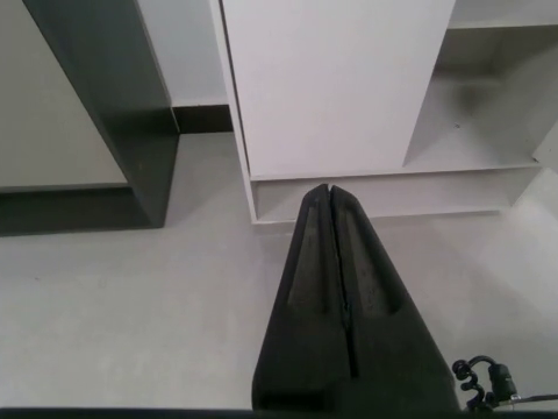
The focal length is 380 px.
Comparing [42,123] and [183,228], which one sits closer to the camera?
[42,123]

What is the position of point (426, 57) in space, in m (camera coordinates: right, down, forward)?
(0.145, -0.149, 0.366)

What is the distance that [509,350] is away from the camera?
1.547 ft

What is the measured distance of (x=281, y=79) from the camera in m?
0.383

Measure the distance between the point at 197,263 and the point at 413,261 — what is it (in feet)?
1.047

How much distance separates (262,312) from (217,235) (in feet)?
0.471

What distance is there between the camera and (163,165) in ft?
2.044

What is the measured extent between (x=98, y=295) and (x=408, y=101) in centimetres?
48.3

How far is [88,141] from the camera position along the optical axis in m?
0.445

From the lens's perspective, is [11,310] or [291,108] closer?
[291,108]

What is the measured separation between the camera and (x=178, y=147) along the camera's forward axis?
2.334 feet

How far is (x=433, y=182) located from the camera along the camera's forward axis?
0.587m

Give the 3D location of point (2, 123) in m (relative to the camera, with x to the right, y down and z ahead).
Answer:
(-0.297, -0.092, 0.422)

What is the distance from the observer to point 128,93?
0.503 meters

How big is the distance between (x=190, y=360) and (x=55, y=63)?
363mm

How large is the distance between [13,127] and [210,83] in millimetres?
307

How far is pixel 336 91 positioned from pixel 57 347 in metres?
0.476

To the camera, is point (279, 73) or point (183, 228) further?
point (183, 228)

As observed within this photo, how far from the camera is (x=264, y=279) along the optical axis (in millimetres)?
547

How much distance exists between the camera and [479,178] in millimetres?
589

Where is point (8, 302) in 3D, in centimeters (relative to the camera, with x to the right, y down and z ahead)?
(-37.9, 13.0, 54.6)
